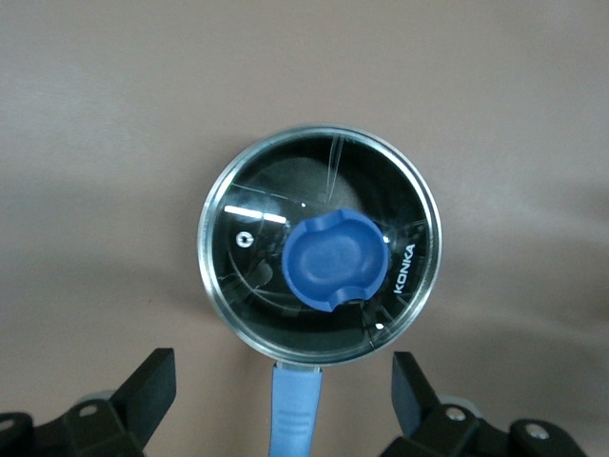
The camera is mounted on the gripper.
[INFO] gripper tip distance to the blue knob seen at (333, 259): 7.2 cm
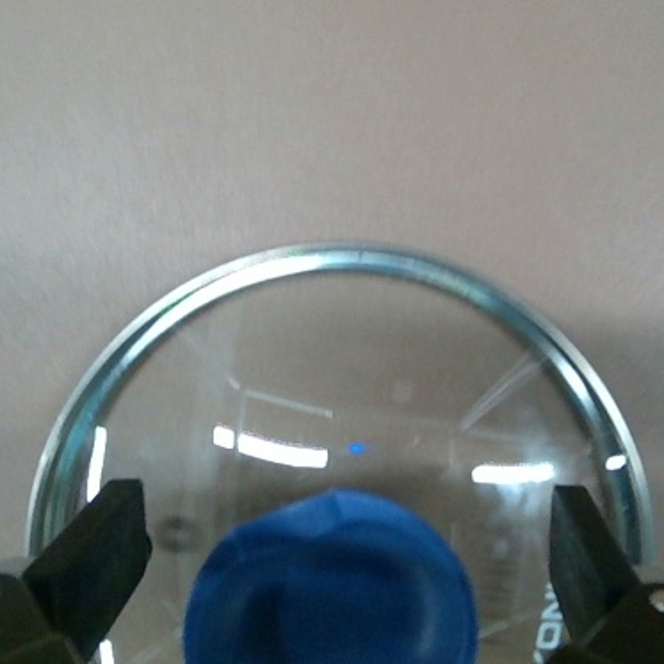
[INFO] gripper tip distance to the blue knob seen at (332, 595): 1.8 cm
